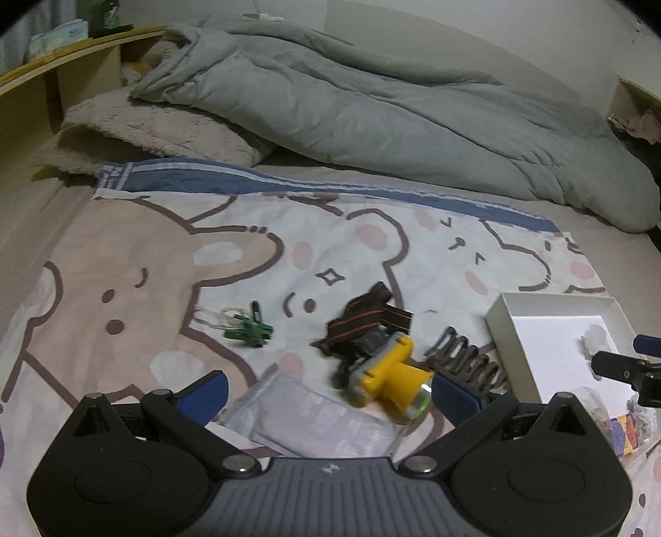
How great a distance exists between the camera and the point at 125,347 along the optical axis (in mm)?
279

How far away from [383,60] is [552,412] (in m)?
0.947

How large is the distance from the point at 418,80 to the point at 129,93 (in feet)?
2.578

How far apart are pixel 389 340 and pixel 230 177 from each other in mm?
387

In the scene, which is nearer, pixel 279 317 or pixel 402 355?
pixel 402 355

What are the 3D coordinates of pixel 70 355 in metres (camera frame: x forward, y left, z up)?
(0.245, 0.283, -0.058)

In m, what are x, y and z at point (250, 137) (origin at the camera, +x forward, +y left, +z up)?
(0.549, 0.161, 0.334)

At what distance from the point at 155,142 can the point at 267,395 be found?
0.464 metres

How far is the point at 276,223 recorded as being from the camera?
17.20 inches

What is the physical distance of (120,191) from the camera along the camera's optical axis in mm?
420

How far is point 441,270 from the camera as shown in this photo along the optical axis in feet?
1.400

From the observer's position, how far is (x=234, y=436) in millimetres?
252

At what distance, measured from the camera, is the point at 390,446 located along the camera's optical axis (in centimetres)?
24.9

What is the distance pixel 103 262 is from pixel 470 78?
3.745 feet

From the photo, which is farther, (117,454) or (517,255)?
(517,255)

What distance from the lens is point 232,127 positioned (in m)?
0.521

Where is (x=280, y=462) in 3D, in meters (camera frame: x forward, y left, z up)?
(0.060, 0.011, -0.035)

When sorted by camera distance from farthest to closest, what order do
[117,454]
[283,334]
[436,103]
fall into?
[436,103]
[283,334]
[117,454]

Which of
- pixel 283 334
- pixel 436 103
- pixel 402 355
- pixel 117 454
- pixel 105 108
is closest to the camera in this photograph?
pixel 117 454

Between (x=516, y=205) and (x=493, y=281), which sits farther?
(x=516, y=205)

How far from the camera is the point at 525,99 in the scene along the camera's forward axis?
74.2 centimetres

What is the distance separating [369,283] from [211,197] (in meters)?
0.286

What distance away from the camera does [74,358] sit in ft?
0.805
